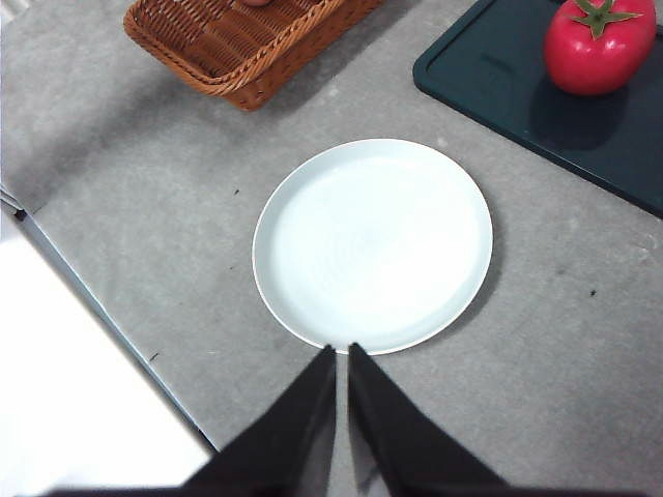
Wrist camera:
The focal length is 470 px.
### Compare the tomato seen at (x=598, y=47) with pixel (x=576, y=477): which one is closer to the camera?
pixel (x=576, y=477)

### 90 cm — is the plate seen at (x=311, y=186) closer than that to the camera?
yes

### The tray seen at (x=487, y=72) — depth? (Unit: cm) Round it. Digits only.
42

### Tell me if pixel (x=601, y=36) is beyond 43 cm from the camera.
no

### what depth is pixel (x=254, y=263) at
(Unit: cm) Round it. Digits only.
37

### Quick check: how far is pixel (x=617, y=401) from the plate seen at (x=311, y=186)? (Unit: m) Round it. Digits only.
0.27

